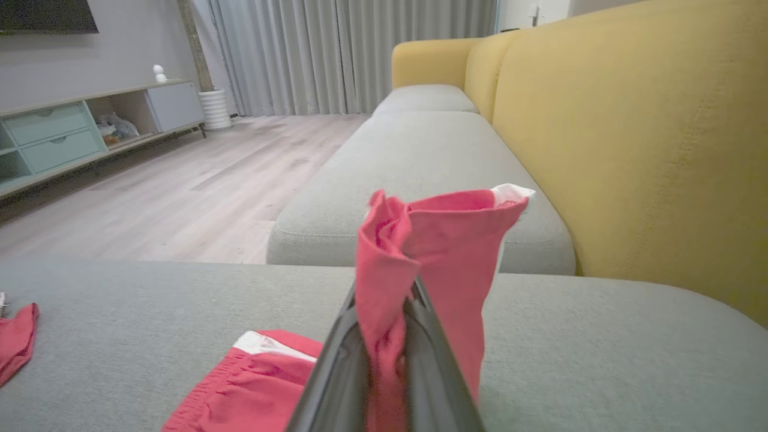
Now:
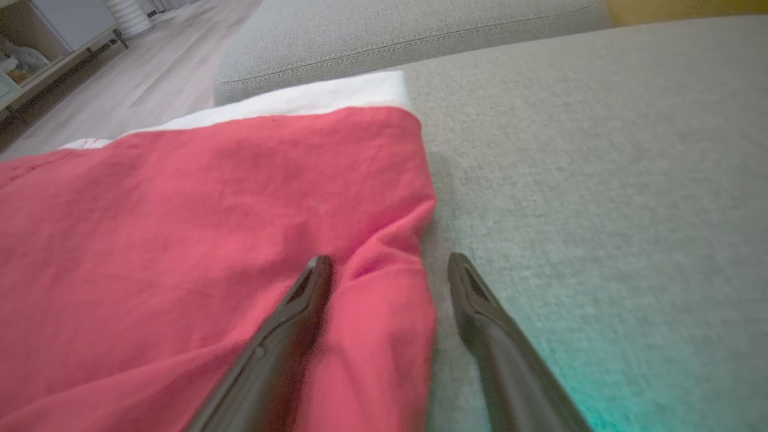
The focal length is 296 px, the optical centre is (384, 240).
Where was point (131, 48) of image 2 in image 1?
[208, 138]
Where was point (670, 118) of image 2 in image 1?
[543, 391]
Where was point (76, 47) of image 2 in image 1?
[165, 130]
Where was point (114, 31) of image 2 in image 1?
[199, 124]
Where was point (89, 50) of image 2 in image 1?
[173, 133]
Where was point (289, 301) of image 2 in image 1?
out of view
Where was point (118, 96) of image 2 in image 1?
[184, 177]
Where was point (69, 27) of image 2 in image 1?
[166, 114]
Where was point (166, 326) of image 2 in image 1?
out of view
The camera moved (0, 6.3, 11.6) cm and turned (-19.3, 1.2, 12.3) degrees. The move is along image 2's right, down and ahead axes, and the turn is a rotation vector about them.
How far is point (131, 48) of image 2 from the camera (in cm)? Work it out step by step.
In image 1: (208, 138)
Lens distortion: too large to triangulate
Estimated depth: about 211.7 cm
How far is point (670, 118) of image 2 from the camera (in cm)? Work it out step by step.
In image 1: (543, 391)
Lens distortion: too large to triangulate
Estimated depth: about 12.7 cm
